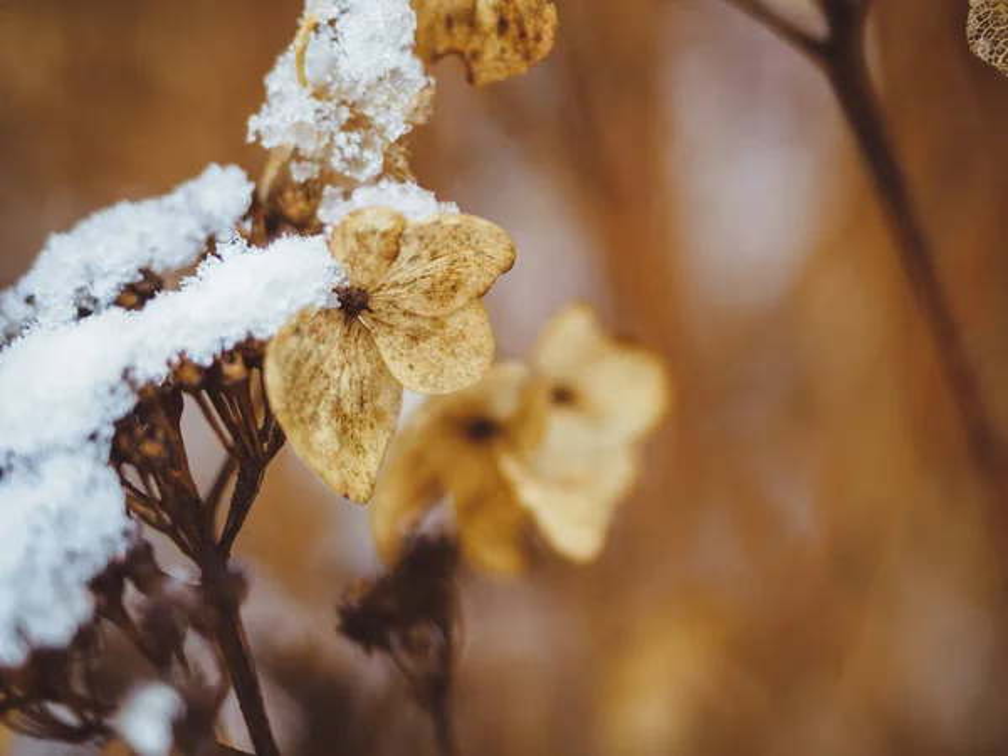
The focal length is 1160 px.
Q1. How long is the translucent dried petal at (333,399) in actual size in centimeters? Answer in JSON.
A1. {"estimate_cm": 1.7}

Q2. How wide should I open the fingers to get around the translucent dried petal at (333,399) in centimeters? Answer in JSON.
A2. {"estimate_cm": 1.0}

